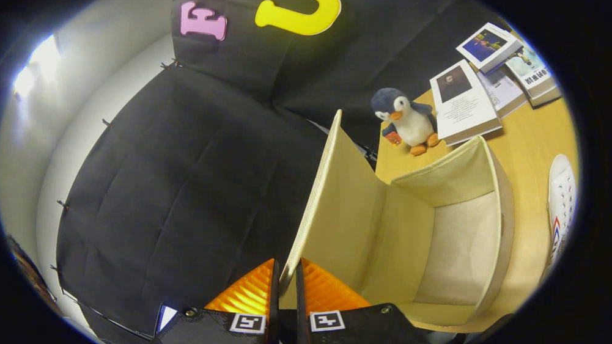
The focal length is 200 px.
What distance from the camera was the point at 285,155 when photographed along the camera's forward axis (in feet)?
3.17

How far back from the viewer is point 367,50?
60.1 centimetres

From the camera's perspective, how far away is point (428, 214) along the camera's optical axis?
34.5 centimetres

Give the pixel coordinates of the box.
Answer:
[464,241]

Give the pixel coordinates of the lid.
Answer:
(339, 210)

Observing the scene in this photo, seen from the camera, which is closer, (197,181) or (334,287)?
(334,287)

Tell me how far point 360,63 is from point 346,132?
477mm

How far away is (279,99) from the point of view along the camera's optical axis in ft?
3.31

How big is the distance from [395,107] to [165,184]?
0.89 metres

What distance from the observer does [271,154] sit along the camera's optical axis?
3.079 ft

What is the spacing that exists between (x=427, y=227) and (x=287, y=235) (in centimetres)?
64.1

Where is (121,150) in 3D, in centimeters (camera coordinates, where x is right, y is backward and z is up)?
(-86.4, -64.9, 13.4)

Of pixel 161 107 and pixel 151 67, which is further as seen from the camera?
pixel 151 67

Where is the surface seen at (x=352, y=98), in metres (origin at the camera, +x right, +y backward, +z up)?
(0.218, -0.851, 0.389)

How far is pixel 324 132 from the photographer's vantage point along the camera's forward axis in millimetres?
1072

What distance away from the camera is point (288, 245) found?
0.83 meters

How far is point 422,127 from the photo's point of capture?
462 millimetres

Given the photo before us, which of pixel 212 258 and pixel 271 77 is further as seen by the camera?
pixel 271 77

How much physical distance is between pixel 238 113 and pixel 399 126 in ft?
2.46
